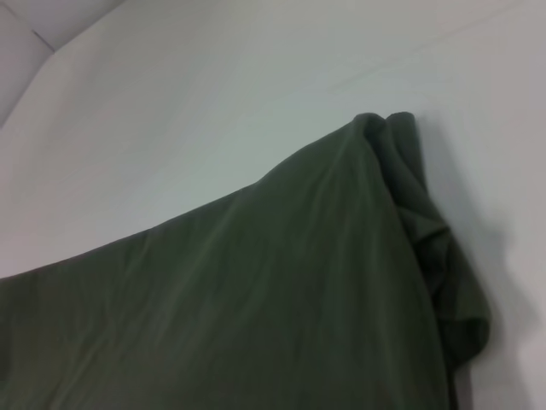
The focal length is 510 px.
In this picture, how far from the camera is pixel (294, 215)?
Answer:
33.3cm.
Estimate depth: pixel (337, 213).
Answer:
31.0cm.
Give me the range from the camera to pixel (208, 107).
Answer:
52.3cm.
